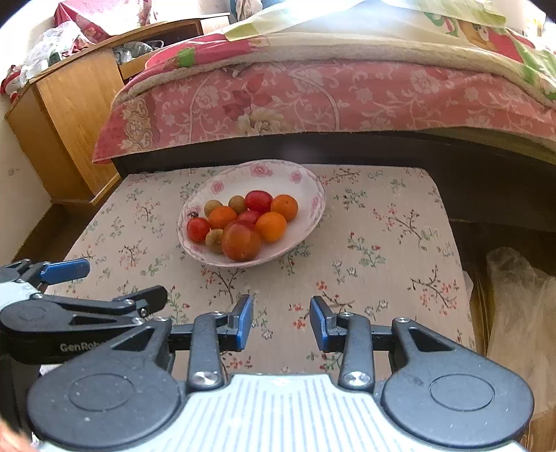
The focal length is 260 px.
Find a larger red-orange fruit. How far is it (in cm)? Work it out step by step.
Position in the image: (240, 242)
Edges: (221, 241), (261, 241)
Apparent size = 261 - 221 = 40 px
True size ~ 4.1 cm
Depth = focal length * true size / apparent size = 260 * 4.1 / 40 = 26.6 cm
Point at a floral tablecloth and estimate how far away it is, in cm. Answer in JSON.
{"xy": [382, 226], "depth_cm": 28.3}
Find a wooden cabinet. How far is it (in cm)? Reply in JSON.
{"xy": [76, 115], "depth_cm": 58.3}
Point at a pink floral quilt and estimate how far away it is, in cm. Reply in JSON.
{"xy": [313, 97], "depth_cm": 32.1}
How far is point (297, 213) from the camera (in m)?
0.309
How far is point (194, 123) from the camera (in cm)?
39.1
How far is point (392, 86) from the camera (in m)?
0.274
